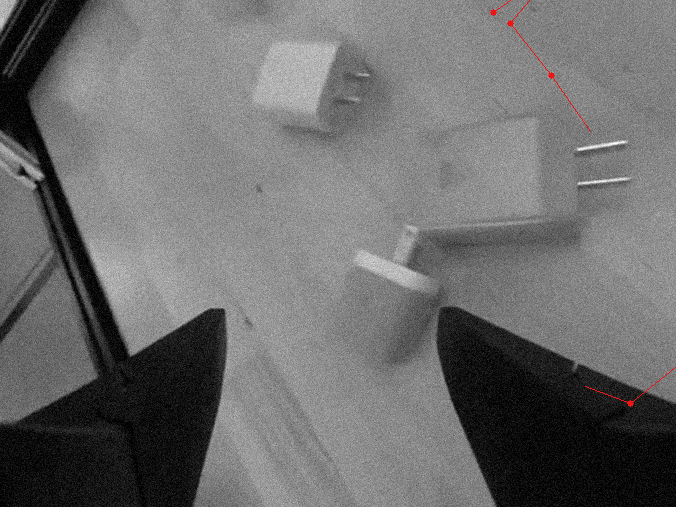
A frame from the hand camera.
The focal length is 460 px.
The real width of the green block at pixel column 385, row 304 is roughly 1.5 inches.
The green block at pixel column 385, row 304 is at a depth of 7.0 inches.
